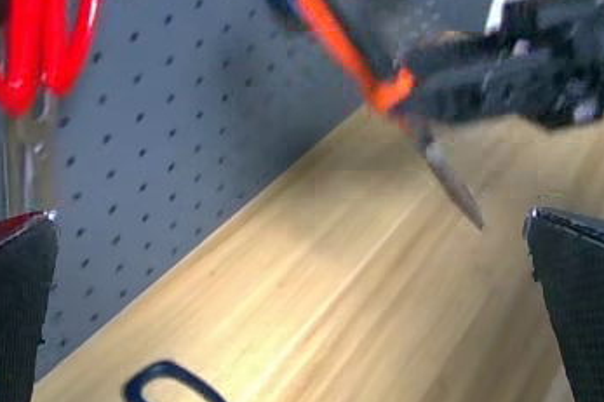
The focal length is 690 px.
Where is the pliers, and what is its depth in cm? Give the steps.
Location: (389, 84)
Edges: (376, 111), (417, 76)
Span in the image = sqrt((417 - 376)**2 + (111 - 76)**2) = 54 px
Real span ~ 2.5 cm
Distance from the camera = focal length * real span / span in the image = 690 * 2.5 / 54 = 31.9 cm
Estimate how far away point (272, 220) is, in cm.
48.2
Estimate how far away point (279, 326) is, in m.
0.419
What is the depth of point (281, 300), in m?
0.433
